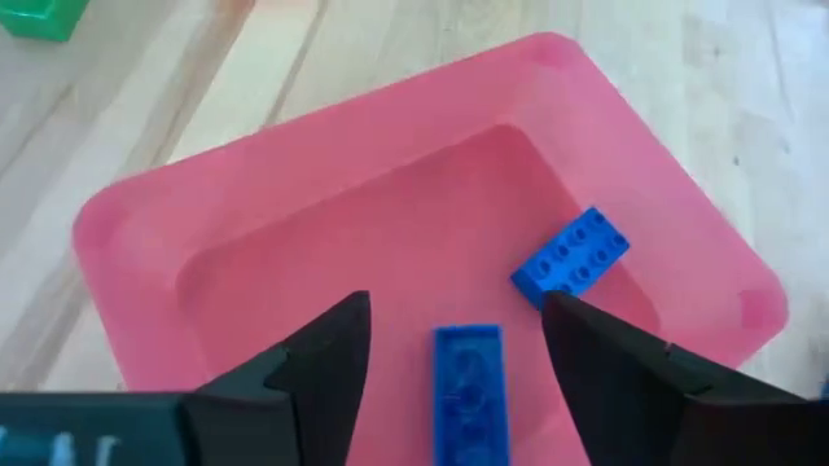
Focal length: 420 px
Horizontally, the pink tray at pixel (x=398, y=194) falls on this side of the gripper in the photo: left
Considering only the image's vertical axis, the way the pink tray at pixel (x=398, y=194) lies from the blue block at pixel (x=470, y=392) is up.
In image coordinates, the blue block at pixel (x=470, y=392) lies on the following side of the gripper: right.
